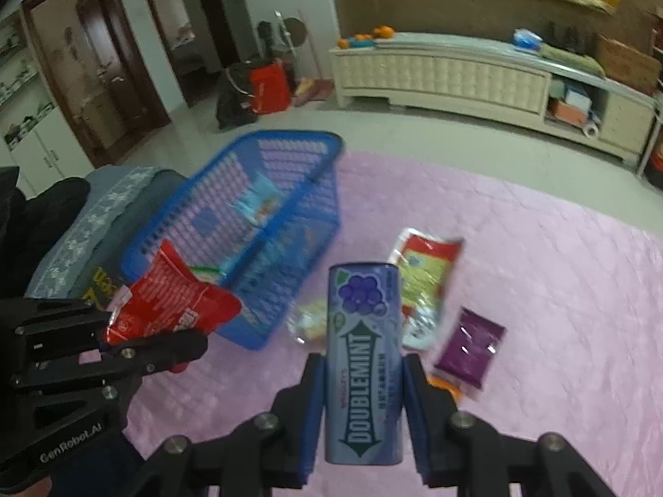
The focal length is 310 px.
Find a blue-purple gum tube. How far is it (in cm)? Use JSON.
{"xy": [365, 366], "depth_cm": 10.6}
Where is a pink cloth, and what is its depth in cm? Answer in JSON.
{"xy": [603, 282], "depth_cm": 30.7}
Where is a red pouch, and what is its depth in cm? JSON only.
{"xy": [166, 300], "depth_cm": 14.6}
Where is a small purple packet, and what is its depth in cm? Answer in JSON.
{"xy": [477, 337], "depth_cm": 29.1}
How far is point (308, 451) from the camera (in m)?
0.074
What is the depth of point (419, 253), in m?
0.354
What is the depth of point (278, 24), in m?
1.414
